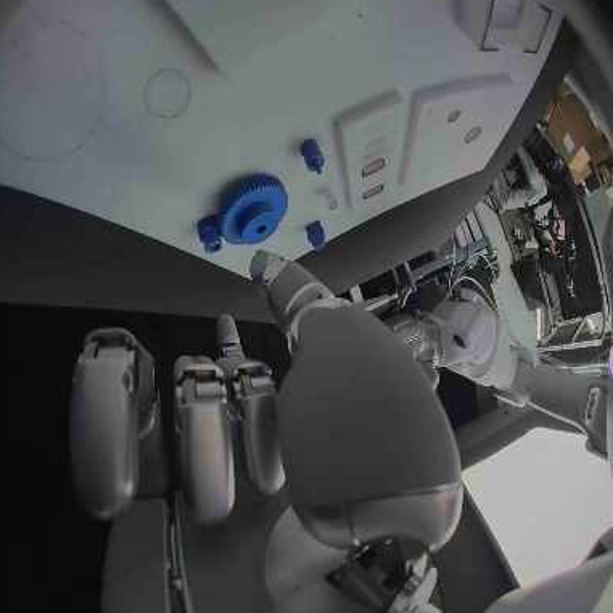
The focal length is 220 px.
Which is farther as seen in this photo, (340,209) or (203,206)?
(340,209)

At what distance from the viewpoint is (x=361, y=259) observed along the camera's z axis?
453mm

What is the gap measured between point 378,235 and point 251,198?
0.273 m

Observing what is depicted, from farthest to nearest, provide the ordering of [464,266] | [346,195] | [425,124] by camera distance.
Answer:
1. [464,266]
2. [346,195]
3. [425,124]

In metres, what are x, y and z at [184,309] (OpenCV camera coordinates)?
(-0.185, 0.001, 0.295)

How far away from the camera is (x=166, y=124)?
0.281 ft

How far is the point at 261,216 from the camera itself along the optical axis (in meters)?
0.169

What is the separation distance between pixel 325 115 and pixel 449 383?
3.145 metres

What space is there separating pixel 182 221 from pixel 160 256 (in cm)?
5.1

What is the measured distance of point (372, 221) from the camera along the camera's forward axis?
31.1 centimetres

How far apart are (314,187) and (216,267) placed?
5.33 inches

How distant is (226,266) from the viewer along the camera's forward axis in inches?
9.67

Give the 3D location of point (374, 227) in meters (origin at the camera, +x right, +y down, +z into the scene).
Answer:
(0.108, -0.101, 0.331)

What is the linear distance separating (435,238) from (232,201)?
0.550 m

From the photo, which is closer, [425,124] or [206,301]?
[425,124]

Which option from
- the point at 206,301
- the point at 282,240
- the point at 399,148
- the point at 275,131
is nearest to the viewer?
the point at 275,131

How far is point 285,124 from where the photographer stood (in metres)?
0.123

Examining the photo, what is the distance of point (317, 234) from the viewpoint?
0.797ft

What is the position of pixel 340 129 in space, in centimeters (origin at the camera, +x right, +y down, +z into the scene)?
(2.5, -10.1, 13.6)

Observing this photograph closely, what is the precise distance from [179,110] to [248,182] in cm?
7.0

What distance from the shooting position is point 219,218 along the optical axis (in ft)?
0.532

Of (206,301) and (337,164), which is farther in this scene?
(206,301)

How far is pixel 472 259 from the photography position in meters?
1.273
